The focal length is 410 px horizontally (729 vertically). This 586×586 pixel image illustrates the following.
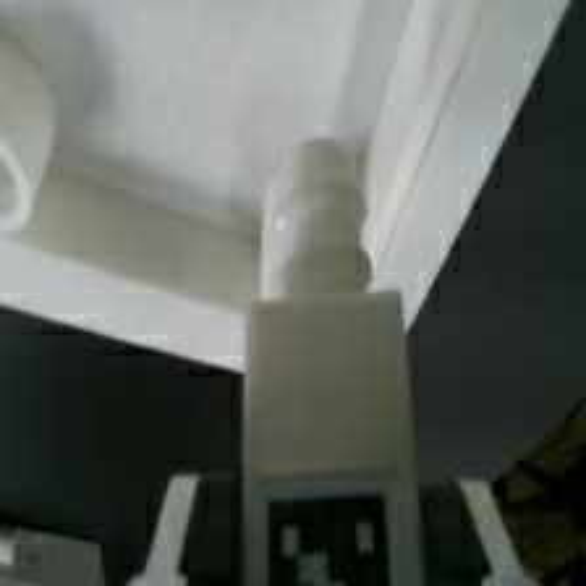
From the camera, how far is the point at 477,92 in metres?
0.120

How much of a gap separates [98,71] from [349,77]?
9.0cm

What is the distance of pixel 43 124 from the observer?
5.64 inches

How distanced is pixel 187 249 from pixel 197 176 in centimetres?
1.8

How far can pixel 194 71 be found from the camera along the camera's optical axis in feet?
0.484

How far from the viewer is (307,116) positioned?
0.511ft

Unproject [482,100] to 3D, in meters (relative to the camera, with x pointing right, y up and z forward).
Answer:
(0.054, 0.031, 0.121)

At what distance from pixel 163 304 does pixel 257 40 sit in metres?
0.071

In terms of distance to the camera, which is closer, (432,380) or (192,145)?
(192,145)

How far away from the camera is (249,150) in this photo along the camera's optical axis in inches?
6.41

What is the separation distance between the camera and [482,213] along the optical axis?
17.8 centimetres

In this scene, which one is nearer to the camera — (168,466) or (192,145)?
(192,145)

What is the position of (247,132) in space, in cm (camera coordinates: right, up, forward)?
(-1.9, 3.4, 15.9)

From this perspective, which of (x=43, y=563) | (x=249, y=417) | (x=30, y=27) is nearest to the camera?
(x=249, y=417)

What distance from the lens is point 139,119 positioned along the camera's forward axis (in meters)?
0.157

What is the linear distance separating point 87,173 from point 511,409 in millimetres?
244

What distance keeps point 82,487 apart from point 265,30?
0.911ft

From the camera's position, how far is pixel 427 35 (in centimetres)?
12.7

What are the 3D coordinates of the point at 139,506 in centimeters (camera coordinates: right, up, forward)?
(-12.9, -10.0, 34.0)

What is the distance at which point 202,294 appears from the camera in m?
0.170

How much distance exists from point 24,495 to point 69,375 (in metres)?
0.141

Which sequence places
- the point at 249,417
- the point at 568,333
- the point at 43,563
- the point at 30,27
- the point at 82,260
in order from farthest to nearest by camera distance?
the point at 43,563 > the point at 568,333 > the point at 82,260 > the point at 30,27 > the point at 249,417

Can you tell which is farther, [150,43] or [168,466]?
[168,466]
